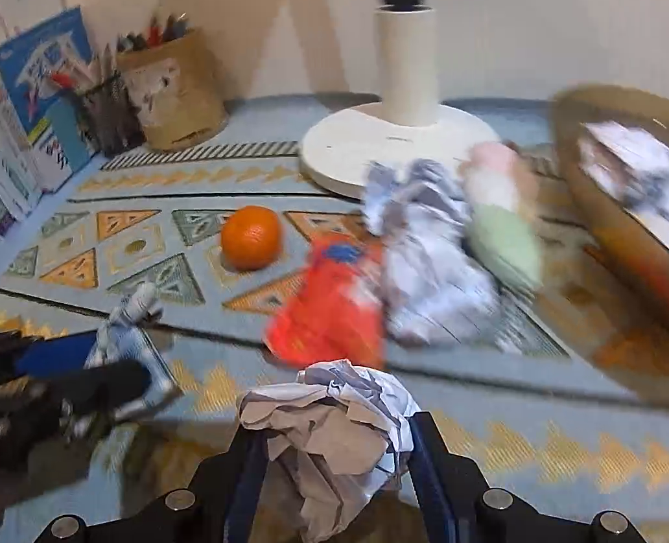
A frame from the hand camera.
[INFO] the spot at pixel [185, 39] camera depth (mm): 321
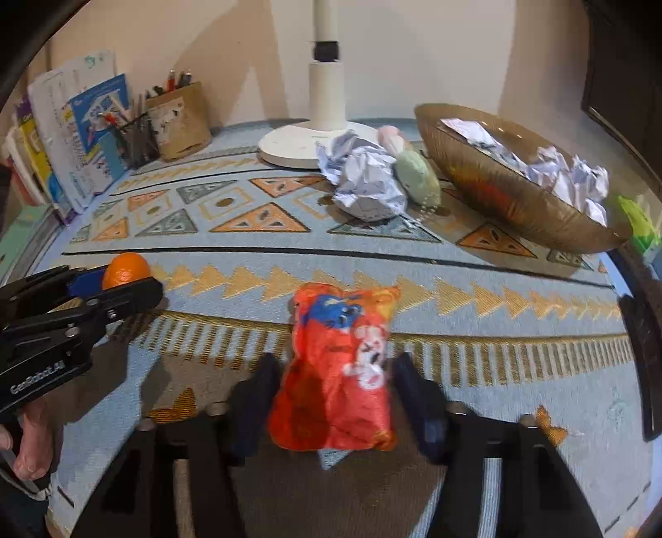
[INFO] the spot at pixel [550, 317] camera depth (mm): 137
